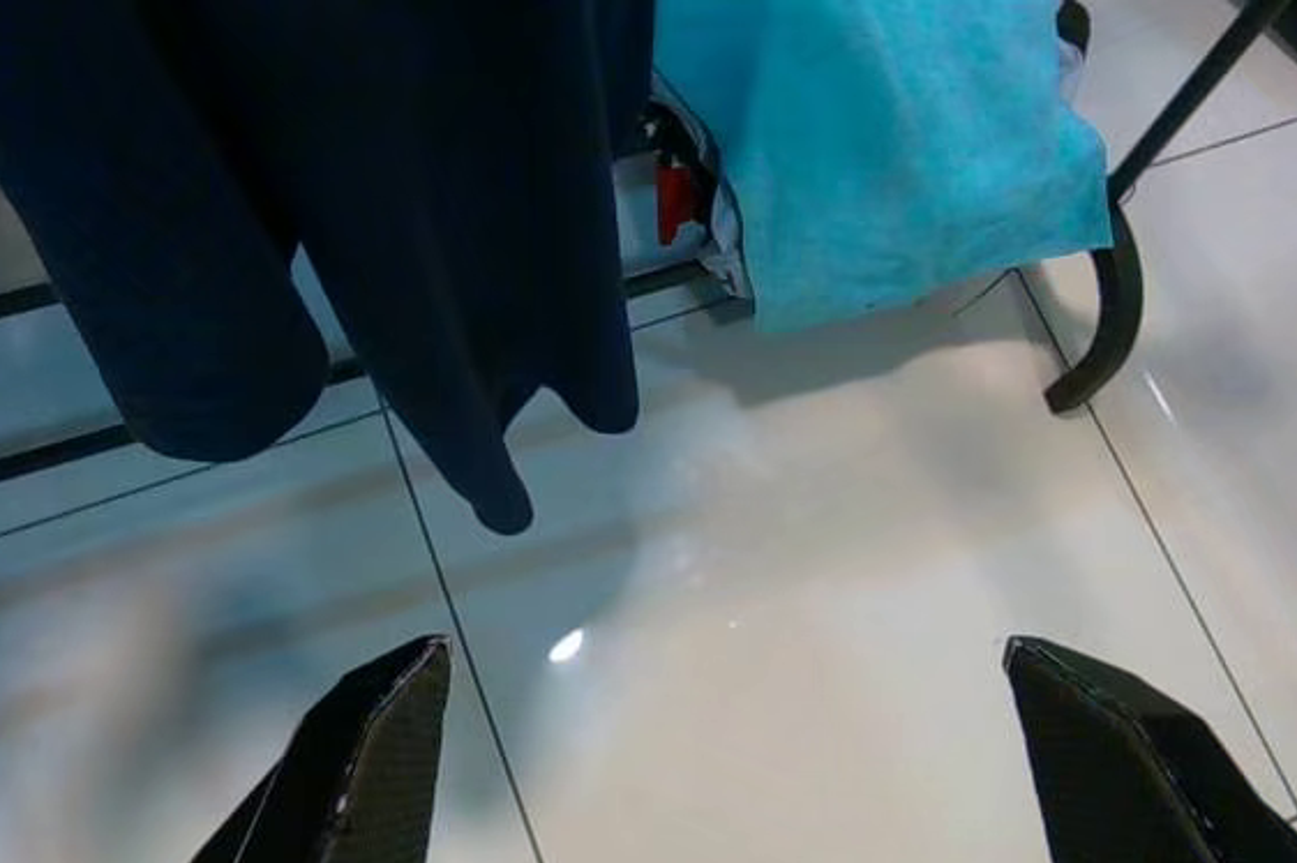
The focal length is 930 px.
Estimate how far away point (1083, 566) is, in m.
0.811
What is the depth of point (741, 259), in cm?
69.5
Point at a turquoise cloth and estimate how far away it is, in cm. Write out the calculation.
Pixel: (908, 151)
Edge pixels: (725, 168), (1057, 72)
Apparent size = √((1057 - 725)² + (168 - 72)²) = 346 px
Physical size ≈ 24.7 cm
Distance from the camera = focal length · physical size / apparent size = 930 · 24.7 / 346 = 66.4 cm
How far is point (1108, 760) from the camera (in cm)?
8.8
